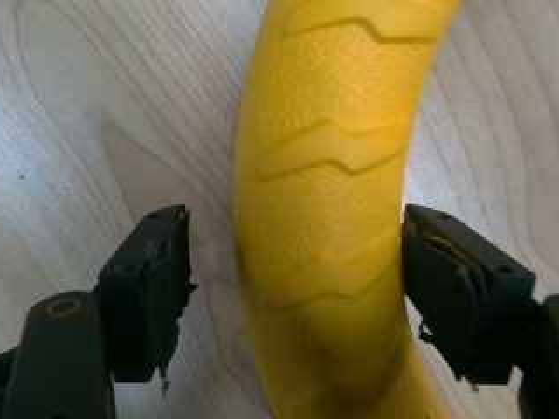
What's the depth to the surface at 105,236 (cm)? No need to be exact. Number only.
12
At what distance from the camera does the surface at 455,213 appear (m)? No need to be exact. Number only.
0.12
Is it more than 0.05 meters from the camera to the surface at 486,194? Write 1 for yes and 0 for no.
1
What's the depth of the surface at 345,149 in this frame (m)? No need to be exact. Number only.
0.07
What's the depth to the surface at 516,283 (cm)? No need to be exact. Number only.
6
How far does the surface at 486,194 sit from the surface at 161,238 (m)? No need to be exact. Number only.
0.10
